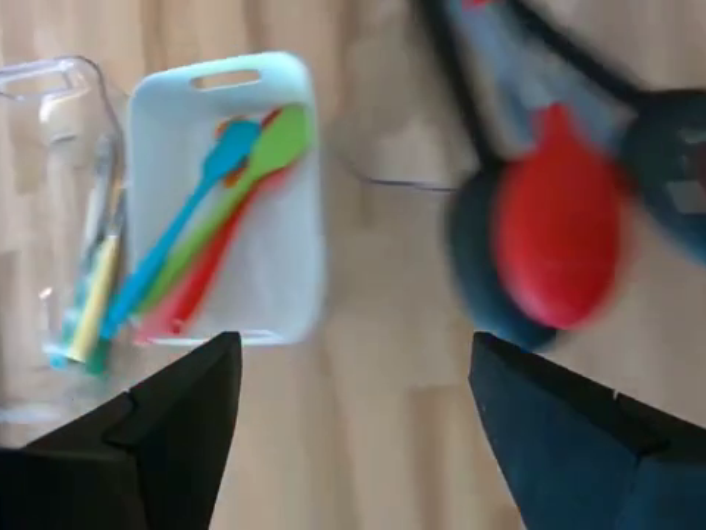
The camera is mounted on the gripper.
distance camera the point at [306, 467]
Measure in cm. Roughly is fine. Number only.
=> 38
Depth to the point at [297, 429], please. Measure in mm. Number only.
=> 383
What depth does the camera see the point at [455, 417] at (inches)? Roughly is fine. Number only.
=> 14
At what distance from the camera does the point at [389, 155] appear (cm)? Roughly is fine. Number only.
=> 38
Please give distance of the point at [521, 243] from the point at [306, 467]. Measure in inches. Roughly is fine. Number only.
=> 10
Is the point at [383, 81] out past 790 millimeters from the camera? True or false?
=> false
